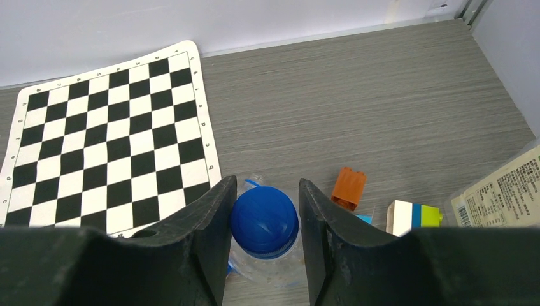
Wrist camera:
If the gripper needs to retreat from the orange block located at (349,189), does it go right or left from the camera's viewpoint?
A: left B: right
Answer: A
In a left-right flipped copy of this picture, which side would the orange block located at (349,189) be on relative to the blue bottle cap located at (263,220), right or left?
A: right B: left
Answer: B
